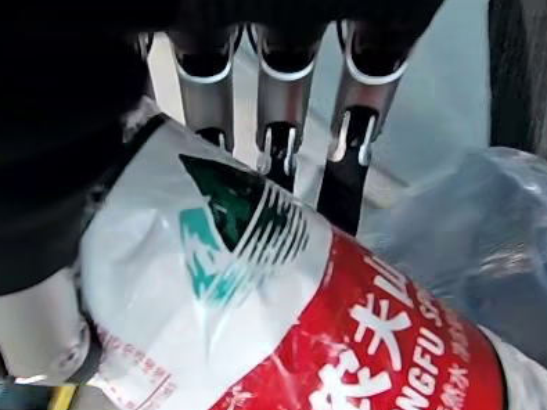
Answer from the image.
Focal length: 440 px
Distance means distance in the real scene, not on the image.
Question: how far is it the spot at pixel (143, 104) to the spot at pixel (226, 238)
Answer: 3.3 centimetres

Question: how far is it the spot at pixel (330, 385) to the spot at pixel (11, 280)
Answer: 6.8 centimetres

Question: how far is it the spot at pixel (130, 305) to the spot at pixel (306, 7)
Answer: 6.2 centimetres

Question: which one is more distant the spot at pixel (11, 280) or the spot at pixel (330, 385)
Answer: The spot at pixel (330, 385)

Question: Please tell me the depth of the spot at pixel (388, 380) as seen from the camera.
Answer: 10.0 centimetres

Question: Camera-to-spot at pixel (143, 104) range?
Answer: 9.1 centimetres

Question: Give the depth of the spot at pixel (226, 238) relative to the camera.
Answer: 9.1 centimetres

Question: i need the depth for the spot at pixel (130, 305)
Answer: 8.5 centimetres

